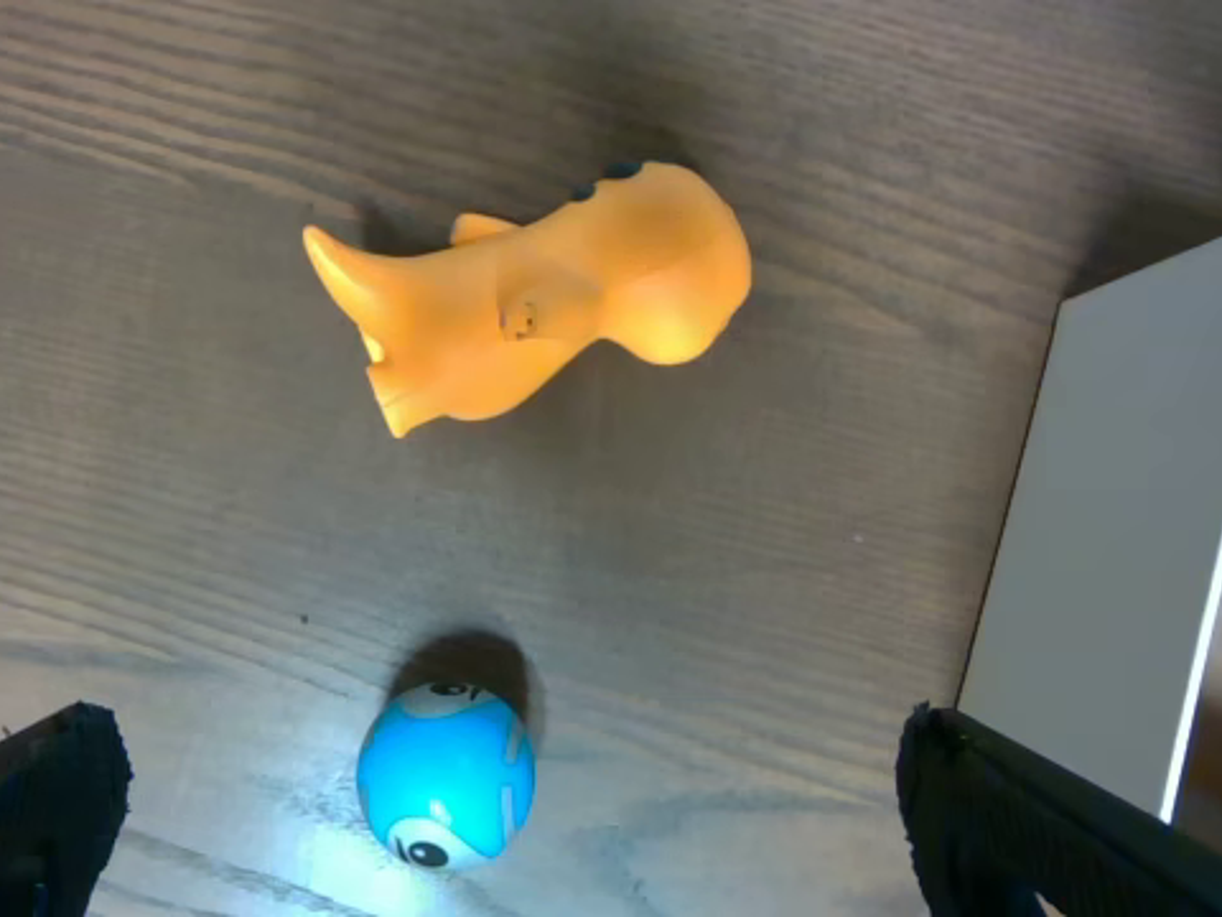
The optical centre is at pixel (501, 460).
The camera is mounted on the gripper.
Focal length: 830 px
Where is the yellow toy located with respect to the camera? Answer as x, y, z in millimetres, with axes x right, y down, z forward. -8, -46, 261
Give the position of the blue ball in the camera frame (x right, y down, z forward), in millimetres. -16, 92, 253
